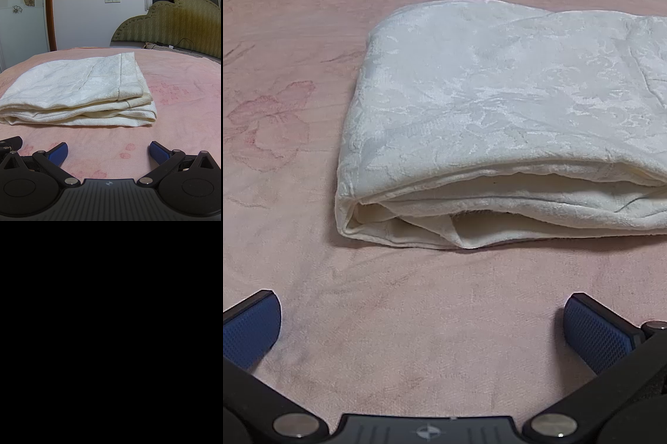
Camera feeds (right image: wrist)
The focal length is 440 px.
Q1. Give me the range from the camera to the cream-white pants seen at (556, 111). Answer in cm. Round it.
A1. It's 20 cm away.

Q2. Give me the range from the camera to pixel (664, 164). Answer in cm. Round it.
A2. It's 15 cm away.

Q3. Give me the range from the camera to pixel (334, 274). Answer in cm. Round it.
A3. It's 16 cm away.

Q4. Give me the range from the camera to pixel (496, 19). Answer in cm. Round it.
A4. It's 28 cm away.

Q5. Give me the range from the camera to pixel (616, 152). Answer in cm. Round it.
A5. It's 15 cm away.

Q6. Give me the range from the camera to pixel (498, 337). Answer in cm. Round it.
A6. It's 14 cm away.

